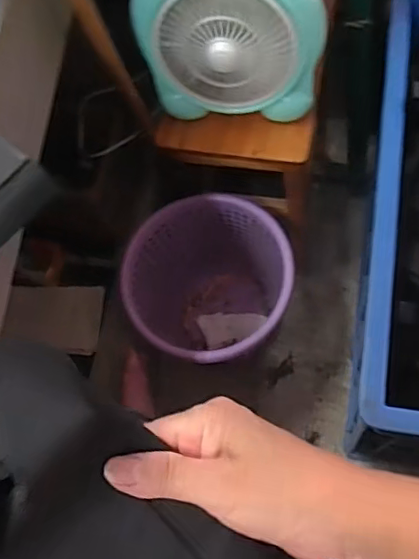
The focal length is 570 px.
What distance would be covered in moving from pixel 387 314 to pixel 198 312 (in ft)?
1.83

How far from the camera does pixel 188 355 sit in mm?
887

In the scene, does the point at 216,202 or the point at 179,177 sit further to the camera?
the point at 179,177

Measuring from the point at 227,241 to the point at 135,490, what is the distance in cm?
88.7

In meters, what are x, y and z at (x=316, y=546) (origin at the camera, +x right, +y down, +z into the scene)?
(0.052, 0.128, 0.277)

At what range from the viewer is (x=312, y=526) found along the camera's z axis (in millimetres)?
273

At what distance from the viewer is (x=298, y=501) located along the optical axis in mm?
269

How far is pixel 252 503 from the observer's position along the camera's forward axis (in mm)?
272

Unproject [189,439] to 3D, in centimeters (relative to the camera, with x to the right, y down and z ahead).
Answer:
(-1.1, 8.5, 30.4)

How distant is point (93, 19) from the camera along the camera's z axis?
2.156 feet

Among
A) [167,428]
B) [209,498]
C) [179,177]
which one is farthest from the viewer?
[179,177]

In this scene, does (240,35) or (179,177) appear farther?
(179,177)

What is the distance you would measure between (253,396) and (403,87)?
0.58 m

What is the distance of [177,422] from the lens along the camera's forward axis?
1.014 ft

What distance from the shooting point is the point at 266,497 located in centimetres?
27.1

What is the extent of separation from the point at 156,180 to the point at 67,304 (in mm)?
274

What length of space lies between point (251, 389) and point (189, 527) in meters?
0.74

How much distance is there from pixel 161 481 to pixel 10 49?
471mm

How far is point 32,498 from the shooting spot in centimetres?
23.9

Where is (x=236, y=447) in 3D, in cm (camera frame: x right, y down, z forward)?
(1.4, 8.4, 28.8)

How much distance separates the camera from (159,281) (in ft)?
3.51

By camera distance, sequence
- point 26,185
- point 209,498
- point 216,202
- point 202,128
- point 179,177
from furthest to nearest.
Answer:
point 179,177 → point 216,202 → point 202,128 → point 26,185 → point 209,498
